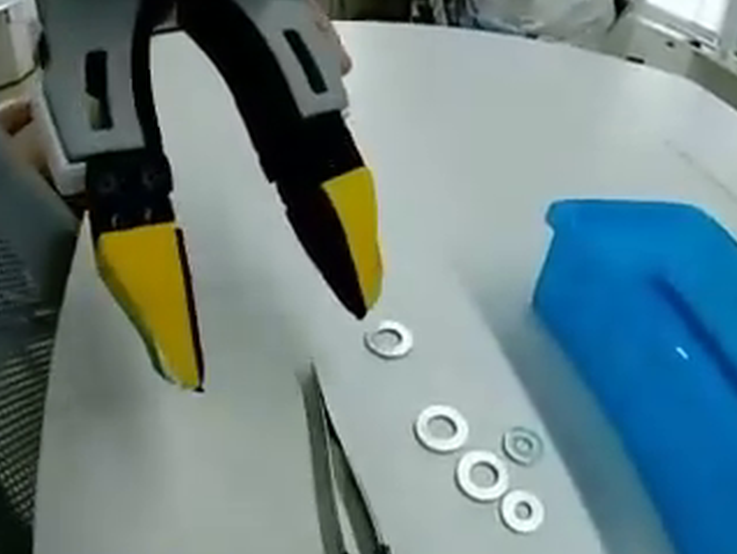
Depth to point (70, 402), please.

About 161mm

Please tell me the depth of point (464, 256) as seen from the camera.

About 254mm

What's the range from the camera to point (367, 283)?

About 161mm

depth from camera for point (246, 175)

About 301mm

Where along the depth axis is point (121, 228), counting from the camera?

About 115mm

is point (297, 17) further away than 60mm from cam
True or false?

True

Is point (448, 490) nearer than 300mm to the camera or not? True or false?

True

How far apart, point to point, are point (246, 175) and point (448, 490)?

About 227mm

